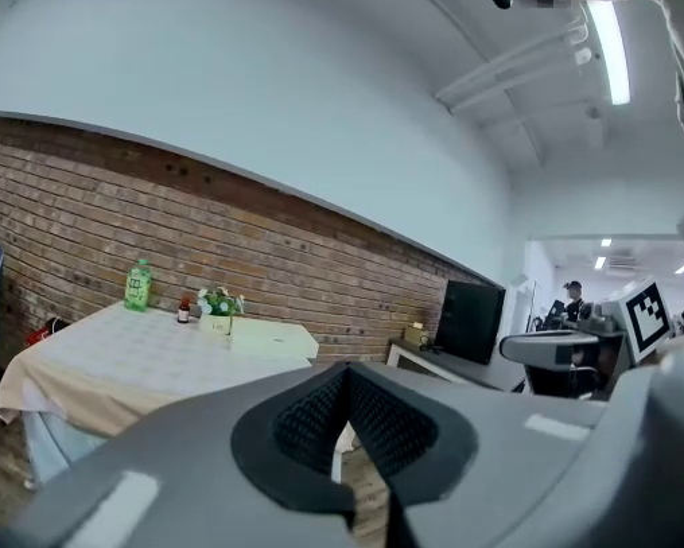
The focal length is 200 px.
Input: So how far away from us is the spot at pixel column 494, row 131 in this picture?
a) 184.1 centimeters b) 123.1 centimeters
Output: a
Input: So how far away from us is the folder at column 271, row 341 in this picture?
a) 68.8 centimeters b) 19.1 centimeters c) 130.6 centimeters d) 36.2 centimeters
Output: a
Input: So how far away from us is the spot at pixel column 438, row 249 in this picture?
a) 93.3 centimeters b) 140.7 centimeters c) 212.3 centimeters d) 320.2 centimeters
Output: b
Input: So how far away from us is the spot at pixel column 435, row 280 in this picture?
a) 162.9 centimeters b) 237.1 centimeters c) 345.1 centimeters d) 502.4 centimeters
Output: a
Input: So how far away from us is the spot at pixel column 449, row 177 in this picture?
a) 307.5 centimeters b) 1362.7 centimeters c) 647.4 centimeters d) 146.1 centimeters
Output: d
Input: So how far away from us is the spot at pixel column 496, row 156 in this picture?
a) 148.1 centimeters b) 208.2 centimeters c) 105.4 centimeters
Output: b
